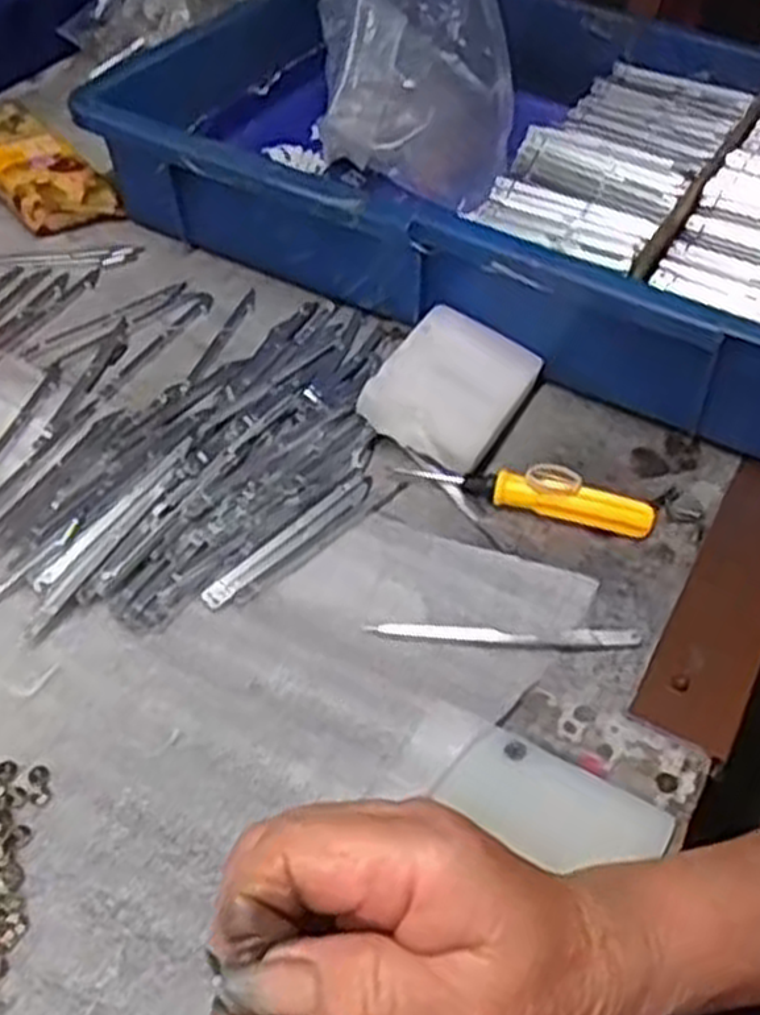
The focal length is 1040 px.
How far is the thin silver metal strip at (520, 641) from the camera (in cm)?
41.0
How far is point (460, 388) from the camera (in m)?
0.48
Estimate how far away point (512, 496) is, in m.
0.45
